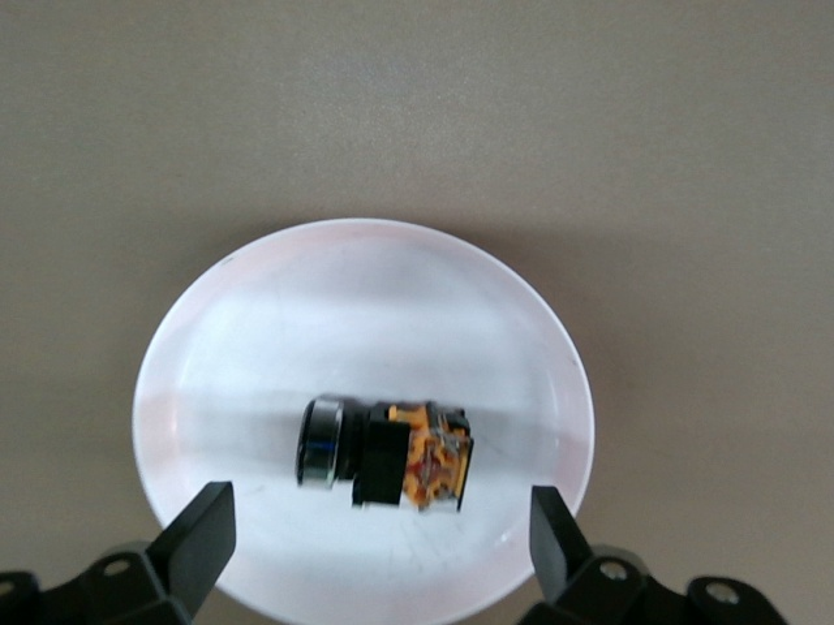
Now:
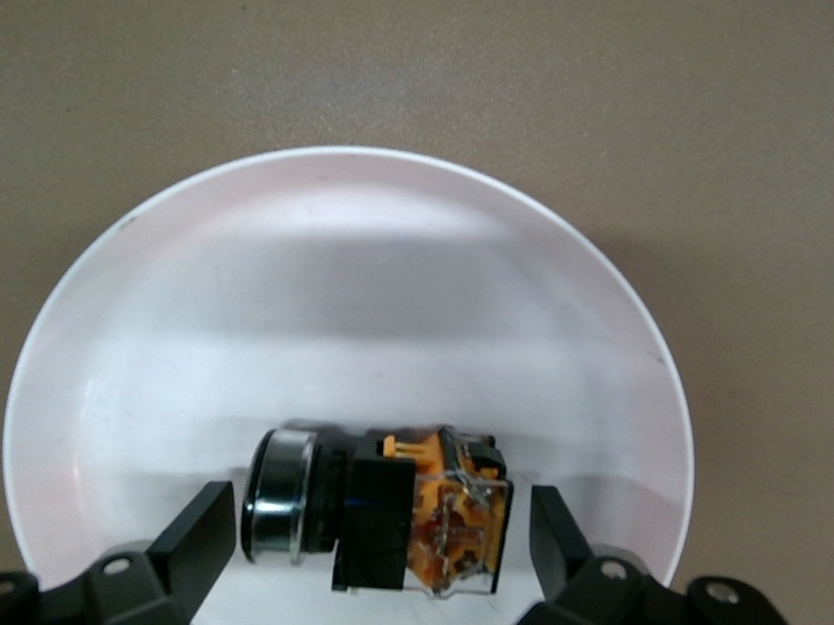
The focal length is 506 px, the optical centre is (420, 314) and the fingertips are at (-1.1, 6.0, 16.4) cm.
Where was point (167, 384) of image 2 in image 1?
[239, 365]
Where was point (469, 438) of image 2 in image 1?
[447, 410]
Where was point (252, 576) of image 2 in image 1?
[300, 495]
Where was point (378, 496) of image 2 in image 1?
[385, 446]
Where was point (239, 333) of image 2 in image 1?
[290, 332]
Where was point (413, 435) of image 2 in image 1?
[409, 406]
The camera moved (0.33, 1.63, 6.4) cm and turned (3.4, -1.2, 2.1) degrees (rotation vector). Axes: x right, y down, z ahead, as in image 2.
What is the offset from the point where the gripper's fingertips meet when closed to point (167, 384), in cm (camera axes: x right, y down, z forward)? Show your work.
Match in image 1: (239, 365)
Lens distortion: small
With the camera's turn undone = (239, 365) rotated by (-3.4, 1.2, -2.1) degrees = (252, 402)
Disparity in x = 252 − 167 = 85 px
Pixels from centre = 252 − 420 = -168 px
Depth = (focal length × move right − pixels from centre × move ahead) ÷ disparity = (506 × 0.33 − (-168) × 6.4) ÷ 85 = (166.98 − (-1075.2)) ÷ 85 = 1242.18 ÷ 85 = 14.6 cm
Right of the camera = (x − centre x) × depth ÷ focal length = (167 − 420) × 14.6 ÷ 506 = -7.3 cm
Down from the camera = (y − centre y) × depth ÷ focal length = (384 − 314) × 14.6 ÷ 506 = 2.0 cm
From the fingertips = (right, down, depth) − fingertips = (-7.3, 2.0, 14.6) − (-1.1, 6.0, 16.4) = (-6.2, -4.0, -1.8) cm
If I closed now, would that point be between the fingertips? no
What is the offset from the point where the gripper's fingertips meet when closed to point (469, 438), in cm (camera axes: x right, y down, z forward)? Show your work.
Match in image 1: (447, 410)
Lens distortion: small
With the camera's turn undone = (447, 410) rotated by (-3.4, 1.2, -2.1) degrees = (462, 440)
Disparity in x = 462 − 469 = -7 px, too small to triangulate
Depth by eye ≈ 14.9 cm
Right of the camera = (x − centre x) × depth ÷ focal length = (469 − 420) × 14.9 ÷ 506 = 1.4 cm
Down from the camera = (y − centre y) × depth ÷ focal length = (438 − 314) × 14.9 ÷ 506 = 3.7 cm
From the fingertips = (right, down, depth) − fingertips = (1.4, 3.7, 14.9) − (-1.1, 6.0, 16.4) = (2.5, -2.3, -1.5) cm
If I closed now, would that point be between the fingertips? no
